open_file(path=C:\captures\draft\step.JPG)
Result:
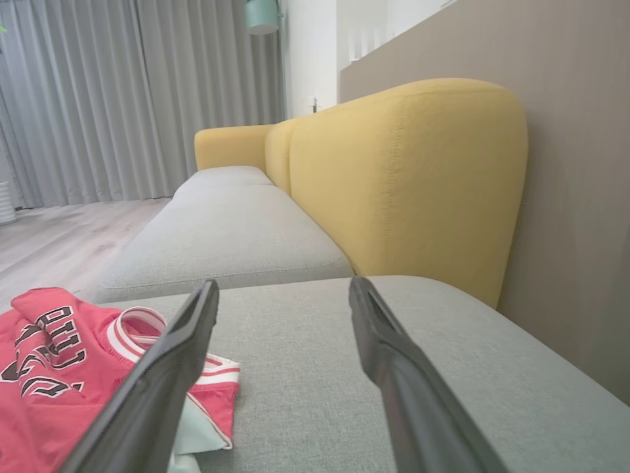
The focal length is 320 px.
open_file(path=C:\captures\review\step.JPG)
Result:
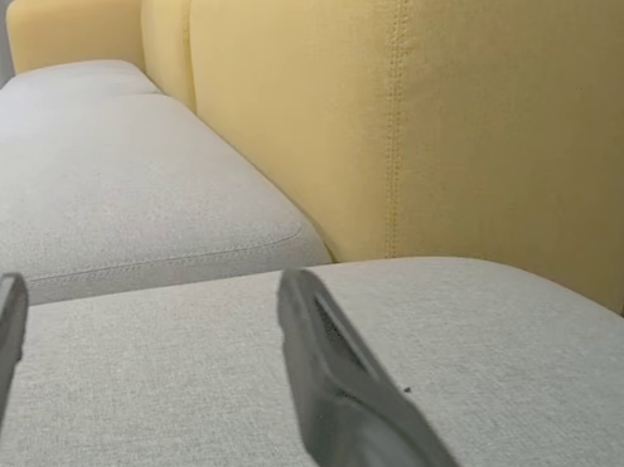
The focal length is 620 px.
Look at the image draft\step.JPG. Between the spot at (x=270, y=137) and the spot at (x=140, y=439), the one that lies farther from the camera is the spot at (x=270, y=137).
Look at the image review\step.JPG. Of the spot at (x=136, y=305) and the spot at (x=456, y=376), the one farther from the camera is the spot at (x=136, y=305).
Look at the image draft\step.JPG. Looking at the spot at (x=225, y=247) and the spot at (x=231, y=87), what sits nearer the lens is the spot at (x=225, y=247).
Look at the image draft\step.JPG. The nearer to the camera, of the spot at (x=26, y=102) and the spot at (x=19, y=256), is the spot at (x=19, y=256).
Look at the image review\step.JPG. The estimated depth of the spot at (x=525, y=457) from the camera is 0.31 m.
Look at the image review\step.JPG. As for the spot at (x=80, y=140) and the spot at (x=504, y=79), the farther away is the spot at (x=80, y=140).
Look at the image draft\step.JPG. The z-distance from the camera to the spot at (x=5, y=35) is 2.87 m.
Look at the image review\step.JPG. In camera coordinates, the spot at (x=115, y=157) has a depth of 0.92 m.
